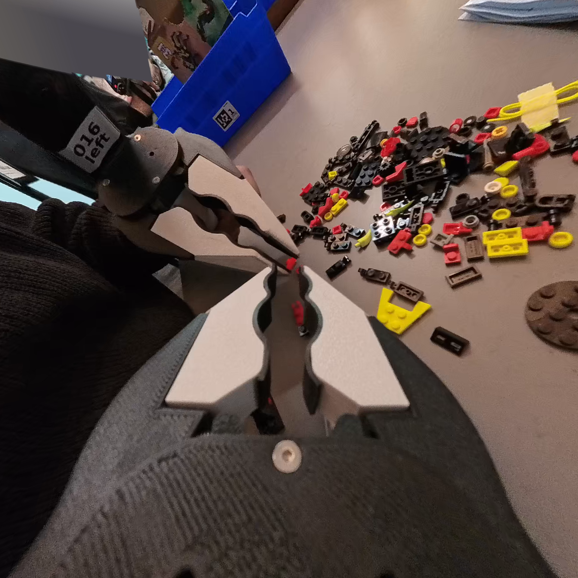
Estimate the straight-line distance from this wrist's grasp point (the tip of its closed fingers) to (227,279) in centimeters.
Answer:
15.4

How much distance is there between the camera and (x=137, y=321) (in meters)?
0.28

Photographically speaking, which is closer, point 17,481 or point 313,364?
point 313,364

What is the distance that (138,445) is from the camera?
55mm

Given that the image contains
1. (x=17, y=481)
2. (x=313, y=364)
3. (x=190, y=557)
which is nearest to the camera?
(x=190, y=557)

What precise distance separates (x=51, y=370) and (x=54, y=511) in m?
0.09

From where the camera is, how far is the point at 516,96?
16.7 centimetres

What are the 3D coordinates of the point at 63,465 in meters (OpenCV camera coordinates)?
(-0.148, 0.116, 0.159)

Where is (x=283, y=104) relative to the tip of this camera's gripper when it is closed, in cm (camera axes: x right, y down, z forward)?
(-0.9, -27.7, 23.2)

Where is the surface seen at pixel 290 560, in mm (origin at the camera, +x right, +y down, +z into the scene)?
(0, 42, 38)

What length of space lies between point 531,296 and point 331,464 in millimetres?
135

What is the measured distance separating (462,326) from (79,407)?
27.0 centimetres

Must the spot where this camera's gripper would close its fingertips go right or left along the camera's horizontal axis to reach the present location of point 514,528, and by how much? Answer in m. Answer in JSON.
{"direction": "right", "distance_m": 0.041}

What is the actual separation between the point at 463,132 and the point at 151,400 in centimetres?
24.6

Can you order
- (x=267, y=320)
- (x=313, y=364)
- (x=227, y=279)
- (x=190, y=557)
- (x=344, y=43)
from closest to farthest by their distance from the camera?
(x=190, y=557), (x=313, y=364), (x=267, y=320), (x=227, y=279), (x=344, y=43)

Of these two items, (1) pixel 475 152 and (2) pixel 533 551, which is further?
(1) pixel 475 152

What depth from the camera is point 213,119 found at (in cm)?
43.2

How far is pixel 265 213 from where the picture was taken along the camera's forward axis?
6.31 inches

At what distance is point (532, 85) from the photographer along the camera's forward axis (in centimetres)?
16.3

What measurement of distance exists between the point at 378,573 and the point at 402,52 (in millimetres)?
385

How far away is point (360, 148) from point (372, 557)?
0.884ft

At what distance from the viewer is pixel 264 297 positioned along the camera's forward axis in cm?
10.3

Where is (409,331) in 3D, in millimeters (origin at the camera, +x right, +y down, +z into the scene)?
(74, 26, 149)

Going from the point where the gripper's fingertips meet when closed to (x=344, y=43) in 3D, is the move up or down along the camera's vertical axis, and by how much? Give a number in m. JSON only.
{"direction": "up", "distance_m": 0.335}

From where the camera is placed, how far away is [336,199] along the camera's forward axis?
0.23m

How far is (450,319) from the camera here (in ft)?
0.46

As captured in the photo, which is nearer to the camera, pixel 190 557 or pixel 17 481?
pixel 190 557
